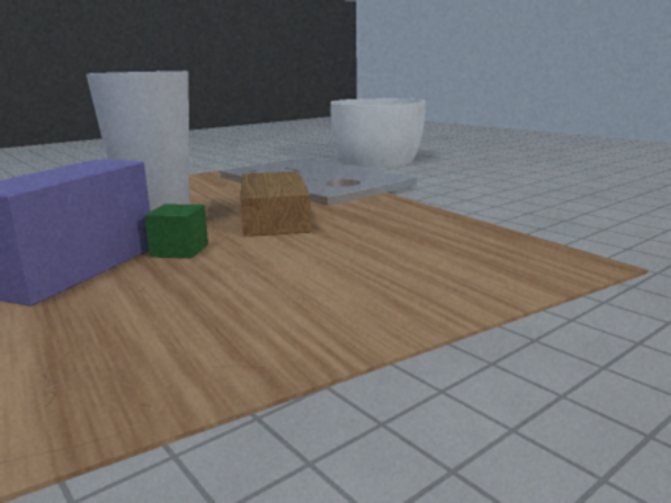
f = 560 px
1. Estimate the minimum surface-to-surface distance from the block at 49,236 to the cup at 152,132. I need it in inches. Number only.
1.0
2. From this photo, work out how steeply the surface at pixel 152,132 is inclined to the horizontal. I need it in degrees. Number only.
85
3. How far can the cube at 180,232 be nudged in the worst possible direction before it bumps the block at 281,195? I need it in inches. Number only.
1.1
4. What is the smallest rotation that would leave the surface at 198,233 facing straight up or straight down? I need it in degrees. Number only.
90
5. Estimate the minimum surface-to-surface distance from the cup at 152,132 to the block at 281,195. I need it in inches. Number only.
1.6
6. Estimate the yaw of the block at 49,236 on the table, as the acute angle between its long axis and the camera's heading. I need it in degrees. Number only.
21
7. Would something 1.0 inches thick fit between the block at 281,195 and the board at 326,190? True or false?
False
